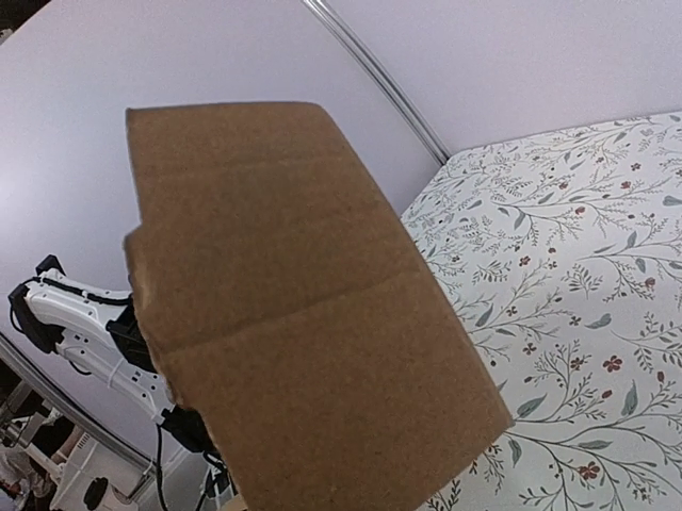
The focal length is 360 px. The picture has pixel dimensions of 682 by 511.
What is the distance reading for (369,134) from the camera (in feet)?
2.683

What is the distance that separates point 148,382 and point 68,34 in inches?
27.84

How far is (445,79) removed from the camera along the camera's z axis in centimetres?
69.4

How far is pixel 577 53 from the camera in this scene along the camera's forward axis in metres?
0.436

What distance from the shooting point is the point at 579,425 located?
230 mm

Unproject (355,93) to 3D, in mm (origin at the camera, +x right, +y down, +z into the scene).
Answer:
(30, -375, 797)

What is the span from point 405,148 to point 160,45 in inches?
24.31

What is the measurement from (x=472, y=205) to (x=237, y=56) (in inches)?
22.38

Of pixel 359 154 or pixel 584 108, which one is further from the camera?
pixel 359 154

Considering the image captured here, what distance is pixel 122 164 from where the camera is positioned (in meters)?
0.602

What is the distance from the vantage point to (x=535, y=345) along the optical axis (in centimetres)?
32.4

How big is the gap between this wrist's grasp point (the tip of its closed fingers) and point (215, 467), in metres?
0.589

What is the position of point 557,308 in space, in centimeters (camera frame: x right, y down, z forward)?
(22.7, 5.8, 33.4)

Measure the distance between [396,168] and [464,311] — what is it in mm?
500

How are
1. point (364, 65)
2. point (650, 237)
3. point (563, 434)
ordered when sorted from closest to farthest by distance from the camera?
point (563, 434), point (650, 237), point (364, 65)

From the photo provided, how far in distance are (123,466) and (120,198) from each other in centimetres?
60.6

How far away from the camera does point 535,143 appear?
1.995 ft

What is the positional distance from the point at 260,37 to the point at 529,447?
0.849 metres

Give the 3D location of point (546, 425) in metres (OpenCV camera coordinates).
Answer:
(0.174, 0.147, 0.253)

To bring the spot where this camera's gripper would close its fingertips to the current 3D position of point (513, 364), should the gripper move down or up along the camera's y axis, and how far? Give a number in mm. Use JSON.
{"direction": "down", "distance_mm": 60}

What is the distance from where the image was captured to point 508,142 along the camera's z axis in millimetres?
689

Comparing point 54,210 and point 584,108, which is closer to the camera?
point 584,108

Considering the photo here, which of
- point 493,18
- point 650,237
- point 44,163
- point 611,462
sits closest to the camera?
point 611,462

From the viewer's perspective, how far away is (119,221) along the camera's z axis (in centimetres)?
60.8

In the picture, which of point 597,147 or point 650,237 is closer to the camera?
point 650,237

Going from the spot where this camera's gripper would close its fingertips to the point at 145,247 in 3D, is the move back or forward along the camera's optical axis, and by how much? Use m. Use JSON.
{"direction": "back", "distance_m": 0.043}

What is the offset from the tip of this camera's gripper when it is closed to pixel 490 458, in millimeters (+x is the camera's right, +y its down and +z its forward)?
(129, 128, 174)
